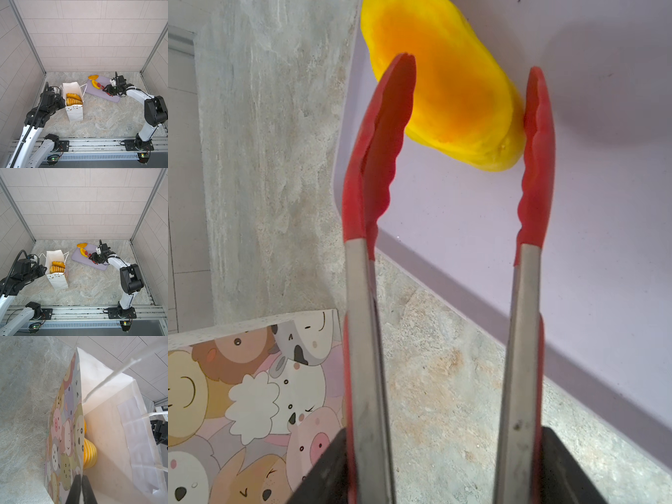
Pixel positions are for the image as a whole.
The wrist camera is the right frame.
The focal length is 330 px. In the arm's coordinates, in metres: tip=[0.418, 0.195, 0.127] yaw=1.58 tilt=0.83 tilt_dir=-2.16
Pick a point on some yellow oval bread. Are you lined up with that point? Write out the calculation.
Yellow oval bread: at (449, 90)
Spot straight below the gripper: (576, 354)
Error right in the image: about -0.044 m
Error up in the image: about 0.121 m
Image right, in the arm's axes = (cos(yaw), sin(yaw)) = (cos(1.58), sin(1.58)) = (-0.009, 1.000)
Image up, in the arm's axes = (-sin(yaw), cos(yaw)) = (-1.000, -0.009)
Move = error right * image right + error up * image up = -0.044 * (-0.009, 1.000) + 0.121 * (-1.000, -0.009) = (-0.121, -0.045) m
Goal = tip + move = (0.418, 0.195) + (-0.121, -0.045) = (0.297, 0.150) m
Length of the move = sqrt((-0.121)^2 + (-0.045)^2) = 0.129 m
Lined up (within 0.02 m)? 0.129 >= 0.02, so no
